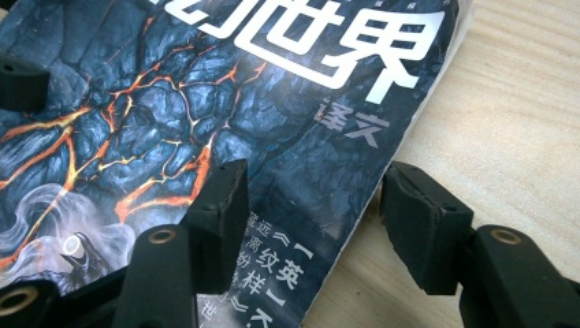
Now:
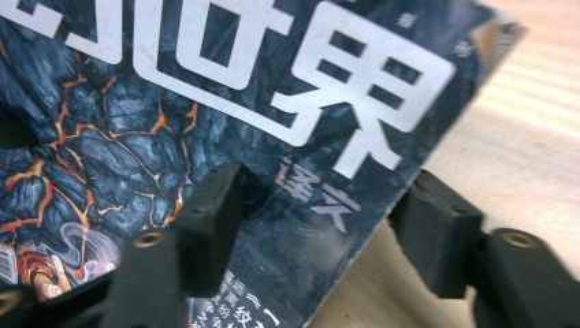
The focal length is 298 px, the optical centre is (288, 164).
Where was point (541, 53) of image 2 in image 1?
out of view
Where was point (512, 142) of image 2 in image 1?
[477, 68]
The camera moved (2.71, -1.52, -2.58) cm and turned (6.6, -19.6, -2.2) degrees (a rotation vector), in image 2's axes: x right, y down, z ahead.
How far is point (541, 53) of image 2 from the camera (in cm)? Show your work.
Match in image 1: out of view, so can't triangulate
Depth ~ 12.9 cm
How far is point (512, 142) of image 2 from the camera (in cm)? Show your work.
Match in image 1: (477, 68)
Lens distortion: small
Without the rotation = (477, 68) rotated by (-6.6, 19.6, 2.2) degrees = (662, 89)
Shift in x = 662 - 512 = 150 px
Pixels from centre = 662 - 288 = 374 px
Depth = (focal length * move right - pixels from centre * move ahead) / shift = (298 * 2.71 - 374 * (-2.58)) / 150 = (807.58 - (-964.92)) / 150 = 1772.5 / 150 = 11.8 cm
